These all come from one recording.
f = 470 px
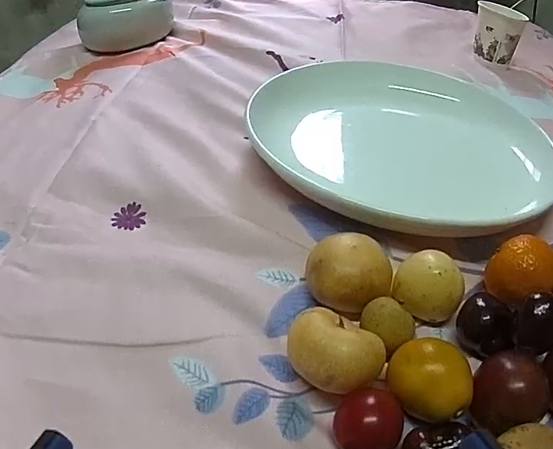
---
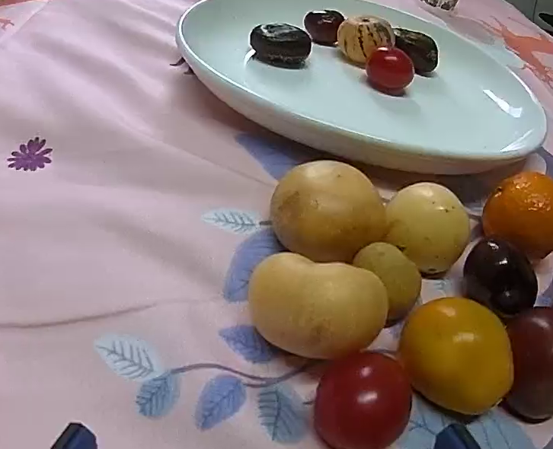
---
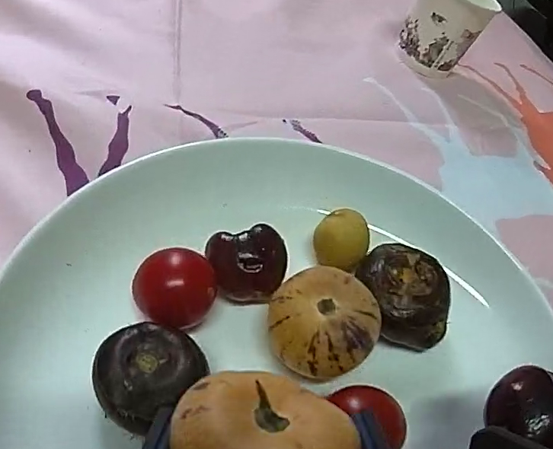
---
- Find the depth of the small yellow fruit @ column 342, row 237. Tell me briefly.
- 20.1 centimetres, roughly.
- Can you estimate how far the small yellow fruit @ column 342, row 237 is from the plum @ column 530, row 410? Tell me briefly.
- roughly 10.7 centimetres
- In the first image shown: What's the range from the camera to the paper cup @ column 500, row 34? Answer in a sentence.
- I'd estimate 52.9 centimetres.
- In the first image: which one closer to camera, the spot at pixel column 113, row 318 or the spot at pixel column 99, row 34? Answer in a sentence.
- The spot at pixel column 113, row 318 is nearer.
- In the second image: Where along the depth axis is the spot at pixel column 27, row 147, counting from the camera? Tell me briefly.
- Close to 22.5 centimetres.
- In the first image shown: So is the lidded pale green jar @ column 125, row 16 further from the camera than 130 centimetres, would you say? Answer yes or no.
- no
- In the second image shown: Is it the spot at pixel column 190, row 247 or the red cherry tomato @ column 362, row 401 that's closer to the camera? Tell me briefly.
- The red cherry tomato @ column 362, row 401, it seems.
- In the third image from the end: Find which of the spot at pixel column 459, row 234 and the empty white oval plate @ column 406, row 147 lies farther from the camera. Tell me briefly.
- Farther: the empty white oval plate @ column 406, row 147
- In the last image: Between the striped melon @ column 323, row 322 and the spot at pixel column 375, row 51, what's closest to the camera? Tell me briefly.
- The striped melon @ column 323, row 322, I think.
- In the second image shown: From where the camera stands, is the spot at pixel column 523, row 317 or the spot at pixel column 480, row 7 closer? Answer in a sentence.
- The spot at pixel column 523, row 317 is the nearer one.
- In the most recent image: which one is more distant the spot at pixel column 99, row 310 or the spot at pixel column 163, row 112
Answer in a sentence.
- The spot at pixel column 163, row 112 is farther.
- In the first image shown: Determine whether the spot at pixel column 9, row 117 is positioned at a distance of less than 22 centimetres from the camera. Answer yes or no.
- no
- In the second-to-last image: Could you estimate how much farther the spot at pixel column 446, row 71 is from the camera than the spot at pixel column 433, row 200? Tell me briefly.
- Looks like 17.5 centimetres.
